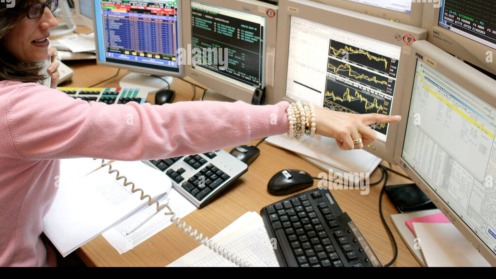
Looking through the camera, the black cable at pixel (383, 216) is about 139.8 centimetres away.
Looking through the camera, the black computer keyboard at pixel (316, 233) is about 132.6 centimetres away.
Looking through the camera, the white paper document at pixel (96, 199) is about 150.3 centimetres away.
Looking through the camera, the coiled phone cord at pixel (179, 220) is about 132.2 centimetres away.
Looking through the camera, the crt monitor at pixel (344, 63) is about 149.3 centimetres away.
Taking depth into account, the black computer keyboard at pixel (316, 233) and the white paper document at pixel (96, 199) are 57.3 centimetres apart.
